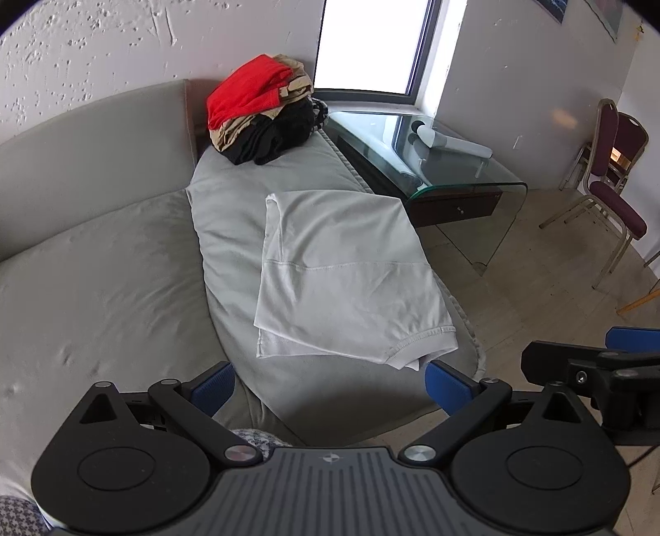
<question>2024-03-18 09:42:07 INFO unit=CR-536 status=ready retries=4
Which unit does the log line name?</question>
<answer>Unit CR-536</answer>
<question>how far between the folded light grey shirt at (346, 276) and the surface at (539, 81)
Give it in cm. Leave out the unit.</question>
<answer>161.8</answer>
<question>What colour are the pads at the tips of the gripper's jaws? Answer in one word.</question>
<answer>Blue</answer>
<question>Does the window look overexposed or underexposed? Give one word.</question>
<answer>Overexposed</answer>
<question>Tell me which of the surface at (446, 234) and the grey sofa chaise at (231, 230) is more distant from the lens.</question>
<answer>surface at (446, 234)</answer>
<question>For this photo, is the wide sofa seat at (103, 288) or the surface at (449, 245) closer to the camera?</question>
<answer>wide sofa seat at (103, 288)</answer>
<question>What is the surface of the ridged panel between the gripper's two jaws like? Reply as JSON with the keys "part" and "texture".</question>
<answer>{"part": "panel between the gripper jaws", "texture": "parallel ridges"}</answer>
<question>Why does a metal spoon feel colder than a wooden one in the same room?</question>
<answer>Metal conducts heat away from your hand faster than wood does.</answer>
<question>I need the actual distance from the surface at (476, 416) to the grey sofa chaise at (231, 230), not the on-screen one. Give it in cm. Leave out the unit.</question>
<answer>45.3</answer>
